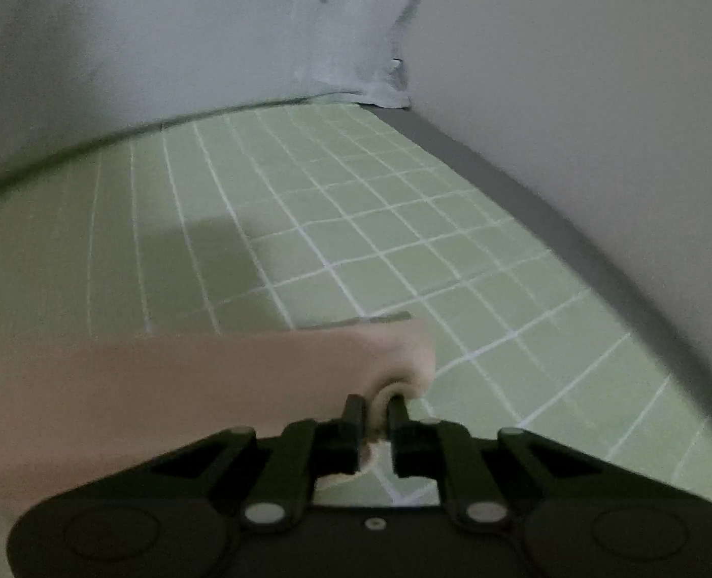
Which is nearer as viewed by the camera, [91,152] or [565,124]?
[565,124]

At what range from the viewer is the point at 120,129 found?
1.134ft

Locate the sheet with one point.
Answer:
(371,223)

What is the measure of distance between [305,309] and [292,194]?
0.118 meters

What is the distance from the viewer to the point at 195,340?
170 mm

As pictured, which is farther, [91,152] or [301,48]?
[301,48]

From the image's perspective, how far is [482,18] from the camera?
1.007ft

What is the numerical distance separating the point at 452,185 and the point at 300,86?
256mm

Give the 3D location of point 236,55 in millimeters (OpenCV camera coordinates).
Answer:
(-141, -271, 363)

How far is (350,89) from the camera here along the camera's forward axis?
1.505 feet

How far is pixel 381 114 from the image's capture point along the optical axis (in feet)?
1.415

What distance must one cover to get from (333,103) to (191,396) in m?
0.419

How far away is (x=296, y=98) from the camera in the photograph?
1.434 feet

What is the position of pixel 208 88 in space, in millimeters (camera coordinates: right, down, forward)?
(-175, -236, 375)

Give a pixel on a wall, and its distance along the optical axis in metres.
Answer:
(600,86), 0.230 metres

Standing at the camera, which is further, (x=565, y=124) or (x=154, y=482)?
(x=565, y=124)

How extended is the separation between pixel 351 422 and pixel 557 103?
320 mm

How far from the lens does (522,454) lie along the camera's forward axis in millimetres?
70

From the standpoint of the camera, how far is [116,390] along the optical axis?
14.2 centimetres
